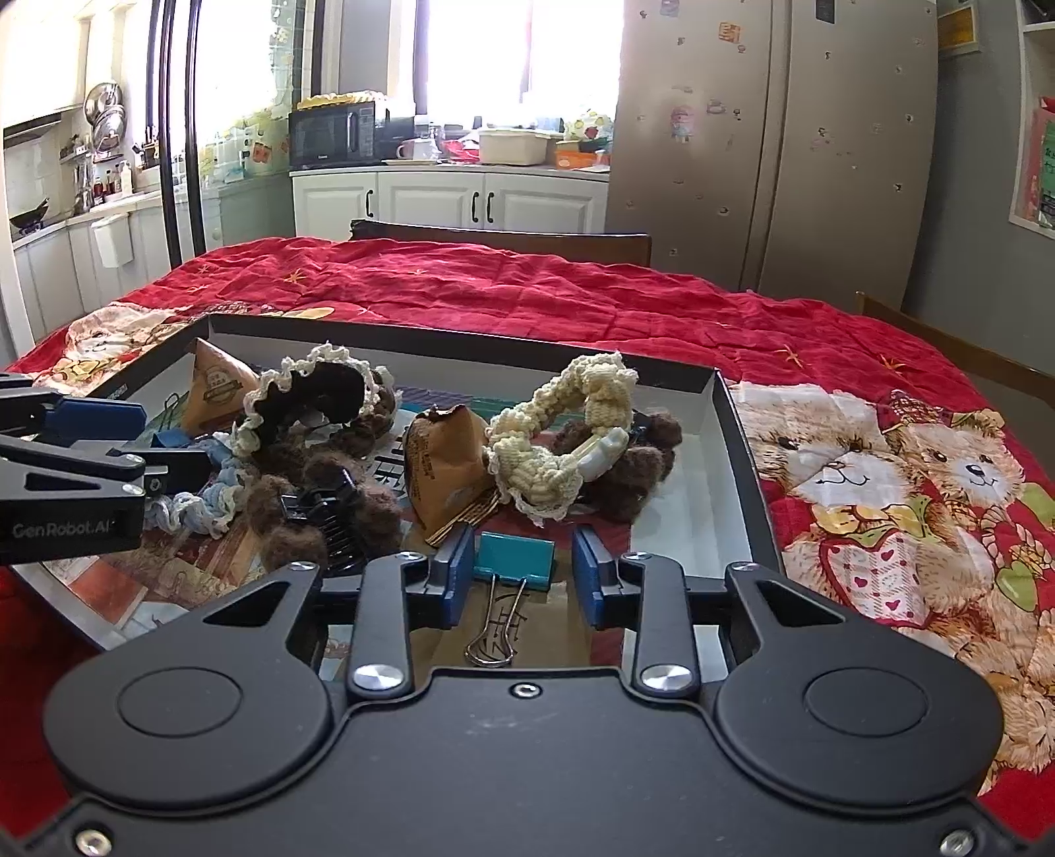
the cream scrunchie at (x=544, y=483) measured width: 6.8 cm.
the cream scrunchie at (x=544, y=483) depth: 17.6 cm.
